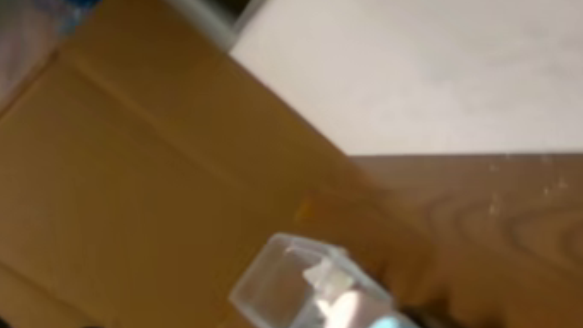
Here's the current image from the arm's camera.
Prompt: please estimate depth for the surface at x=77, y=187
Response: 118.2 centimeters

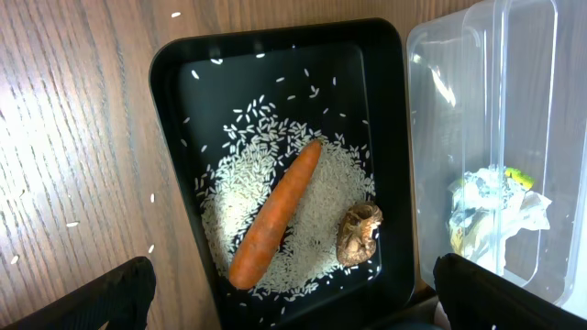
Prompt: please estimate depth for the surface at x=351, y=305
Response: 30.6 centimeters

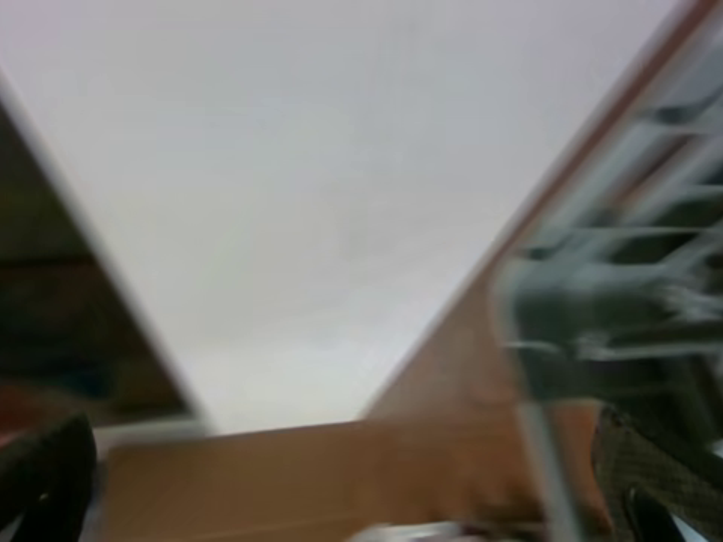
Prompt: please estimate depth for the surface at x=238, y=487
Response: 114.5 centimeters

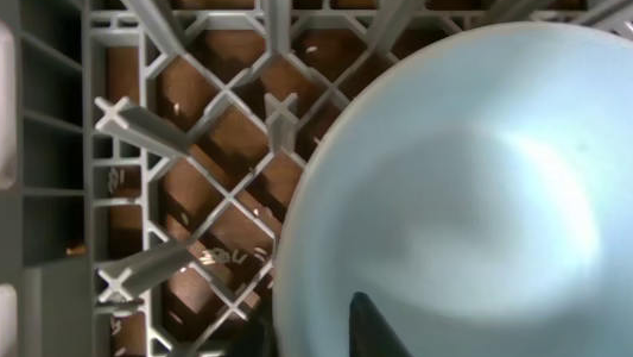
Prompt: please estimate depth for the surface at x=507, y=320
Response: 12.3 centimeters

